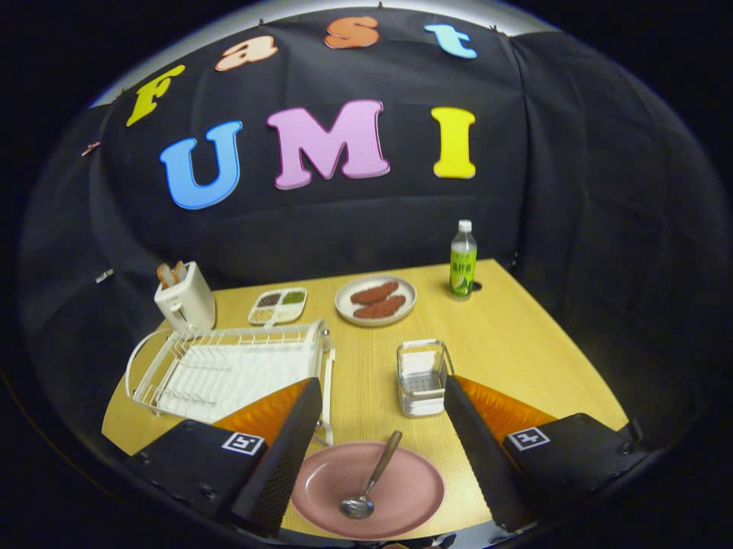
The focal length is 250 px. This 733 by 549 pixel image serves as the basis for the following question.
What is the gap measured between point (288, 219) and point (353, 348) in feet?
1.570

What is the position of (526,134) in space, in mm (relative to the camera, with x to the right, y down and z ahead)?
(584, -621, 651)

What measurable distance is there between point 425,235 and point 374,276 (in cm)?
25.9

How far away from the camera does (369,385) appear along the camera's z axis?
0.396m

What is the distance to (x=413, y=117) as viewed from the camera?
0.610 m

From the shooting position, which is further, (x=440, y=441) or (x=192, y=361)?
(x=192, y=361)

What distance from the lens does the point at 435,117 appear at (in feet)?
2.010

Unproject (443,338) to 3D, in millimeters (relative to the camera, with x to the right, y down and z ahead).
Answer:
(155, 148, 475)

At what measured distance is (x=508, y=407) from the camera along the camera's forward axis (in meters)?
0.086

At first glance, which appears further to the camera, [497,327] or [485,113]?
[485,113]

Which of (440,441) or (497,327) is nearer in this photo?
(440,441)

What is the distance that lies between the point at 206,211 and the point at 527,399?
98.0cm

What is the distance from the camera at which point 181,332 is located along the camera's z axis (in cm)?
50.4

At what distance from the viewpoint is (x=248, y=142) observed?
581 millimetres

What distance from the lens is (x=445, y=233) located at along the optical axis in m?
0.807

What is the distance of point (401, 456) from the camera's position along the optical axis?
23.7 centimetres

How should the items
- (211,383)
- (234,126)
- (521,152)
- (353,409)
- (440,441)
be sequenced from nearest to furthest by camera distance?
(440,441), (353,409), (211,383), (234,126), (521,152)

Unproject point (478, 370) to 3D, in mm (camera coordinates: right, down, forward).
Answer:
(196, 195, 380)

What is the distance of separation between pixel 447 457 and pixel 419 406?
0.107 m

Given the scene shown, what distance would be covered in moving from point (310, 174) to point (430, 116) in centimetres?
42.6

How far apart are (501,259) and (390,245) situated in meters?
0.473

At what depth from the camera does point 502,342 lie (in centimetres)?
42.8

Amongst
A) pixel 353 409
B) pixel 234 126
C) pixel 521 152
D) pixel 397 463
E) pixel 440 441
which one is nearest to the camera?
pixel 397 463
